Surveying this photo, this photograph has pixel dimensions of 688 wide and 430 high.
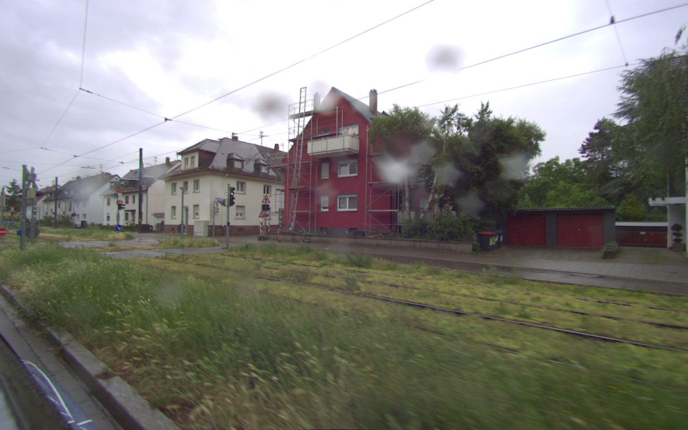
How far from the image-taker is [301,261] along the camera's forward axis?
14279mm

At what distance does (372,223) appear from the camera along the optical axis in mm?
27050

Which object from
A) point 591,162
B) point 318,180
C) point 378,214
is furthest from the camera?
point 591,162

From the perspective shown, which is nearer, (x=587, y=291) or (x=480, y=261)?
(x=587, y=291)

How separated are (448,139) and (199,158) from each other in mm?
29216

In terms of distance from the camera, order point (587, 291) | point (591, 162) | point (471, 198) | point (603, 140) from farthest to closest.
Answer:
point (591, 162)
point (603, 140)
point (471, 198)
point (587, 291)

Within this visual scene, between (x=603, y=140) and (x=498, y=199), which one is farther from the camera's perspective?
(x=603, y=140)

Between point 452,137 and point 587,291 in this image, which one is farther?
point 452,137

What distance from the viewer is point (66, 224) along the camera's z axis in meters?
79.5

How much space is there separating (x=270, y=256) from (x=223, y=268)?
13.6 ft

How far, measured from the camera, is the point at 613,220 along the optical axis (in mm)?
21002

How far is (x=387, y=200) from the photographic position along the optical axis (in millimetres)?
26416

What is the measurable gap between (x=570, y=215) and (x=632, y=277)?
38.9ft

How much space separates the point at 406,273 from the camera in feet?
36.6

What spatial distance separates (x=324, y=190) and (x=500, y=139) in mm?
14005

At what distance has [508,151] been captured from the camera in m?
20.6

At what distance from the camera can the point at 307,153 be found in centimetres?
3108

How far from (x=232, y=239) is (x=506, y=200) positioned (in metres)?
26.9

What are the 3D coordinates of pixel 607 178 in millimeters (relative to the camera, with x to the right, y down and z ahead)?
(34342, -4295, 45579)

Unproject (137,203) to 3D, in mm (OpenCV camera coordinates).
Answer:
(-32818, -1654, 58270)

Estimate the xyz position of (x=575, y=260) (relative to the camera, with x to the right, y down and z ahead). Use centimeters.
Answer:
(1125, 216, 1701)

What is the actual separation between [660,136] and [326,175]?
20.9 meters

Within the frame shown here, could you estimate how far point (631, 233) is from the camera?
105 feet
